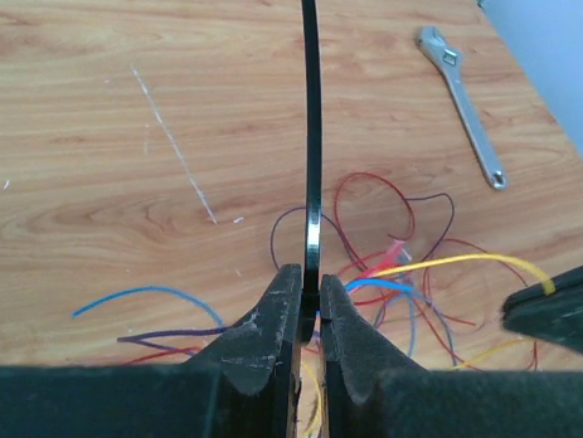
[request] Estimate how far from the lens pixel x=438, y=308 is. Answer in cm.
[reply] 43.4
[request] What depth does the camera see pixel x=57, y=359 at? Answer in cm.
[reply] 30.3
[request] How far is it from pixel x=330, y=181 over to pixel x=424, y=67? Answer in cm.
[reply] 25.9
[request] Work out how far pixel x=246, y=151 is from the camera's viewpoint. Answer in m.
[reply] 0.439
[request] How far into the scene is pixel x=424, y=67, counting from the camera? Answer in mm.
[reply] 616
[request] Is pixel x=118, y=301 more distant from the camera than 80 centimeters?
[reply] no
